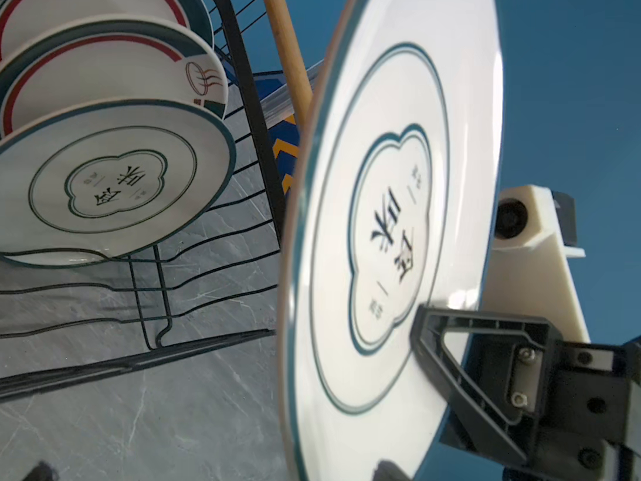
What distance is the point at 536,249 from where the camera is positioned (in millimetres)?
256

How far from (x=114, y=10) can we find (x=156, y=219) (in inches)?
5.69

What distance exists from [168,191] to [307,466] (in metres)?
0.245

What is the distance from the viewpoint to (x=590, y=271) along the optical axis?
26.25 inches

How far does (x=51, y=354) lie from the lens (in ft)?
0.824

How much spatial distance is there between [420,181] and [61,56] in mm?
205

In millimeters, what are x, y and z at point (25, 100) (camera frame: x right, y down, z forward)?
(-183, -83, 213)

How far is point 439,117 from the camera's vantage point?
6.81 inches

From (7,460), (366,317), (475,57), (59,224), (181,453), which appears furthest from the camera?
(181,453)

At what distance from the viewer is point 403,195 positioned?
154 millimetres

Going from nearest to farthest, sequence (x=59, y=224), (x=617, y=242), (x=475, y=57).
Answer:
(x=475, y=57), (x=59, y=224), (x=617, y=242)

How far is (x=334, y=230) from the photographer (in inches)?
4.35

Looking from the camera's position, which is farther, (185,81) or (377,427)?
(185,81)

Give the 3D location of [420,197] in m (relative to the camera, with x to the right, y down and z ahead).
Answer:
(0.036, -0.015, 0.170)

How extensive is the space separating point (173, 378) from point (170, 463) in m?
0.072

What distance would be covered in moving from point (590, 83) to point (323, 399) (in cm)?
74.5

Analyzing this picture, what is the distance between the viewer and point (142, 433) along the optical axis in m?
0.307

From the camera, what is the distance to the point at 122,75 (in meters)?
0.241

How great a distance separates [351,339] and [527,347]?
0.129 m

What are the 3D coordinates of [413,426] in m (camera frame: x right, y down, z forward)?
(0.036, 0.072, 0.175)

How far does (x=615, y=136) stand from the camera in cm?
68.5

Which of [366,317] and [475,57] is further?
[475,57]

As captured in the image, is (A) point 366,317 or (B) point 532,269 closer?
(A) point 366,317
